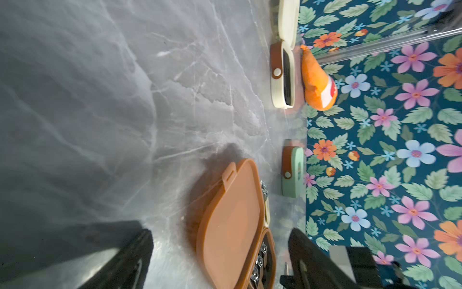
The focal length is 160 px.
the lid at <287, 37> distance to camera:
29 centimeters
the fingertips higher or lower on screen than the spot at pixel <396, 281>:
higher
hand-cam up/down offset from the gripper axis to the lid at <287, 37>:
12 centimeters up
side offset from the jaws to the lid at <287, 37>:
12 centimeters to the right
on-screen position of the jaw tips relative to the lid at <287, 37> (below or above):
below
